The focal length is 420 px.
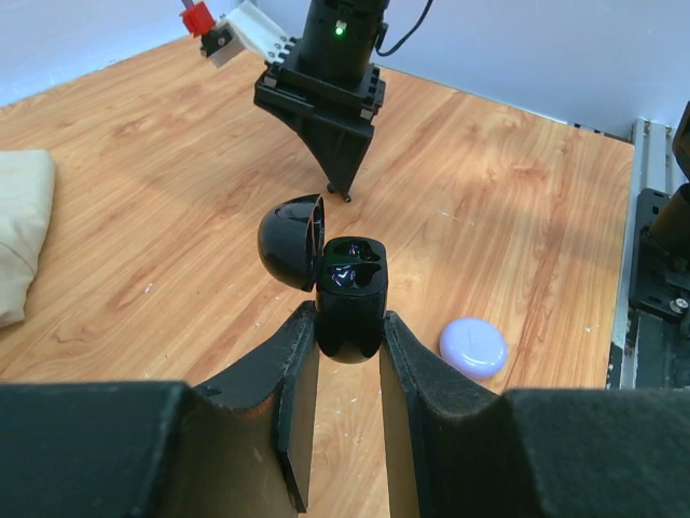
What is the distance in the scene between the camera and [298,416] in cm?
9.0

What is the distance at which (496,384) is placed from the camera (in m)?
0.311

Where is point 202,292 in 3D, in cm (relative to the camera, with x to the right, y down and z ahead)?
(-12.3, 2.5, 34.5)

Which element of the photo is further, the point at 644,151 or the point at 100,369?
the point at 644,151

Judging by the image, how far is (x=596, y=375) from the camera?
32.3 cm

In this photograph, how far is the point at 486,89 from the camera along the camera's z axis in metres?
0.717

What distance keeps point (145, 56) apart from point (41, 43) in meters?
0.130

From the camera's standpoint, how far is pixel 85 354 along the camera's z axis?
0.299 m

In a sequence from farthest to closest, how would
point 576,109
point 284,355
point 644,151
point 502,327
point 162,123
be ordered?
point 576,109, point 644,151, point 162,123, point 502,327, point 284,355

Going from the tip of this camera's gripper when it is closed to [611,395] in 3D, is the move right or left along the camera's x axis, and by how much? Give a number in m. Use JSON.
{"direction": "right", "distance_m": 0.022}

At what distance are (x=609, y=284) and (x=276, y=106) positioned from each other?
0.340 meters

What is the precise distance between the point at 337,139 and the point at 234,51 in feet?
0.360

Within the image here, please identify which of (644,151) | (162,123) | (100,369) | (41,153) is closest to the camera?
(100,369)

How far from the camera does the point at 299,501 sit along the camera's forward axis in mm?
97

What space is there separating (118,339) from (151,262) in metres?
0.077

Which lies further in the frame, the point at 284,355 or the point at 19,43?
the point at 19,43

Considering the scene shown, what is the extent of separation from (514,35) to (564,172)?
27.6 centimetres

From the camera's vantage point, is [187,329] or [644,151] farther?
[644,151]

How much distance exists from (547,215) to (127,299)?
0.416 metres

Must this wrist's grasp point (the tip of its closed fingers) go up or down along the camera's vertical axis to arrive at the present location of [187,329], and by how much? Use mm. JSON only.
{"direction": "down", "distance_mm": 32}

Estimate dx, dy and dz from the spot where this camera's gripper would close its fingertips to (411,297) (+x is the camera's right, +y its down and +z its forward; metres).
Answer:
(0.052, 0.011, 0.211)

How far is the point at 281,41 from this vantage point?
1.134 feet

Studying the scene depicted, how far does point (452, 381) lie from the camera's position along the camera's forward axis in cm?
8.3

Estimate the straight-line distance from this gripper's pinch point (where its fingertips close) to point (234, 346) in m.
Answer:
0.191

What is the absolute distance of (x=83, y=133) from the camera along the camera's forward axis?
48.4cm

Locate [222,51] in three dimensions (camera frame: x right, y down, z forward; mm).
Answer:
(-106, -173, 342)

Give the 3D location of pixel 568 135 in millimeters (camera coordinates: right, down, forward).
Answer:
(302, -177, 581)
